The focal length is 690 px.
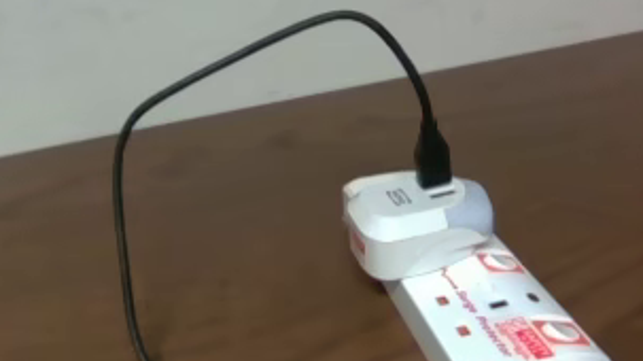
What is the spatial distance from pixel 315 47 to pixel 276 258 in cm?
24.8

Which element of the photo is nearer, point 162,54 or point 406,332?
point 406,332

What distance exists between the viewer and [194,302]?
1.258ft

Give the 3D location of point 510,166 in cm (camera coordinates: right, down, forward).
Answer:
(12.3, -0.9, 48.7)

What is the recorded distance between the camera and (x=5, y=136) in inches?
22.27

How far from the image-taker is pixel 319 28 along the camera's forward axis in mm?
596

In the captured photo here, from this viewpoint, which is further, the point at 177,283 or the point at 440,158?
the point at 177,283

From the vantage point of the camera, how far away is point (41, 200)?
49.9 centimetres

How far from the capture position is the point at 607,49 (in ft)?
2.114

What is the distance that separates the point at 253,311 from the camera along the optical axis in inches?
14.75

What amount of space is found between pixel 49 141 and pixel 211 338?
308 millimetres

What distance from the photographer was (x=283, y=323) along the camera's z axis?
36.4 cm

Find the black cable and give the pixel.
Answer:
[128, 285]

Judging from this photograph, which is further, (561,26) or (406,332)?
(561,26)

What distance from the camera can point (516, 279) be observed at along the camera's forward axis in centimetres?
34.7

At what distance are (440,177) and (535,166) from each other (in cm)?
14.8

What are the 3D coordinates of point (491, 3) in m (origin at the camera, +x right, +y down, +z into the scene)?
(0.142, -0.152, 0.625)

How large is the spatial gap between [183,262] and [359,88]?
0.892 ft
